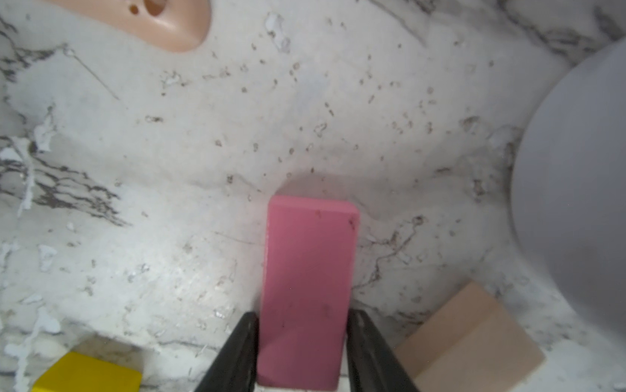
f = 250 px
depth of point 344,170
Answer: 91 mm
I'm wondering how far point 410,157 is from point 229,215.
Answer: 68 mm
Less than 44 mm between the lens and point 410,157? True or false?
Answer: false
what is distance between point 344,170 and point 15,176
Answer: 116 mm
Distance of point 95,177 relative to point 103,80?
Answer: 31 mm
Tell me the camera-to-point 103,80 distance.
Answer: 79 mm
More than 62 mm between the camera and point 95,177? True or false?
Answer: true
